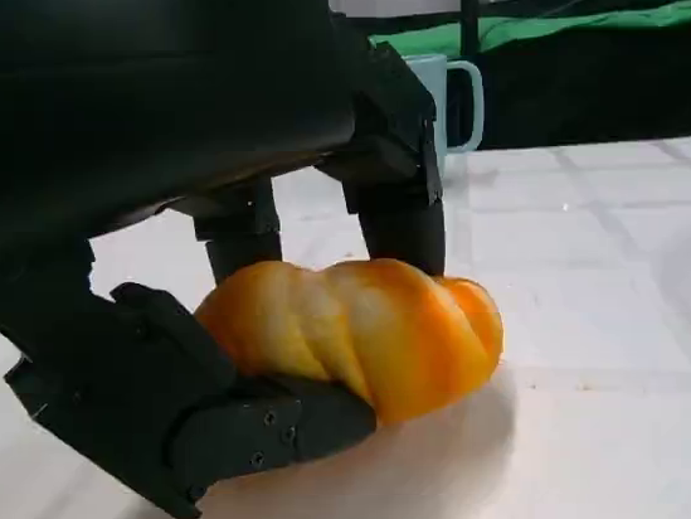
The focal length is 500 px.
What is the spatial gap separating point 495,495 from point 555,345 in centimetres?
8.3

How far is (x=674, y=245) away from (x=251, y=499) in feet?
0.858

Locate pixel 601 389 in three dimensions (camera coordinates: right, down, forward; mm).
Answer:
(92, 47, 173)

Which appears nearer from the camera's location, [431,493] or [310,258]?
[431,493]

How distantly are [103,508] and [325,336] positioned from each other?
0.098 m

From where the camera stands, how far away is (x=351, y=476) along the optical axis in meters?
0.152

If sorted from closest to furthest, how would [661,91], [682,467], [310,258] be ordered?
[682,467]
[310,258]
[661,91]

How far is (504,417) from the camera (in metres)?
0.167

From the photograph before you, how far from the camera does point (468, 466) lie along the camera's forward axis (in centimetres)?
15.0

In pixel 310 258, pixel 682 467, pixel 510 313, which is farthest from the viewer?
pixel 310 258

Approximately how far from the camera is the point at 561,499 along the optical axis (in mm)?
135

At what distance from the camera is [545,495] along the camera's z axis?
0.448 ft

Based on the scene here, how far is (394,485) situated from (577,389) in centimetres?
7.8

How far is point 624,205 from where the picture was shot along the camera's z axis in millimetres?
337

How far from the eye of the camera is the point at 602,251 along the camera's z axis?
277 mm

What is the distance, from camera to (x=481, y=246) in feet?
0.990

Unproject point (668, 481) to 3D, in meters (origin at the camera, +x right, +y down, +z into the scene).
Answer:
(0.093, 0.064, 0.135)

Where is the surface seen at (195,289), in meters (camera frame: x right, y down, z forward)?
(-0.088, 0.018, 0.294)

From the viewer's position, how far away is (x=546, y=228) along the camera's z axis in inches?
12.39

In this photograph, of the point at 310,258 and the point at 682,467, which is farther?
the point at 310,258

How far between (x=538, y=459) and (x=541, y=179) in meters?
0.311

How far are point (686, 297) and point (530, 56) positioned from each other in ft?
1.627

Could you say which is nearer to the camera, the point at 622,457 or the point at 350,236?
the point at 622,457
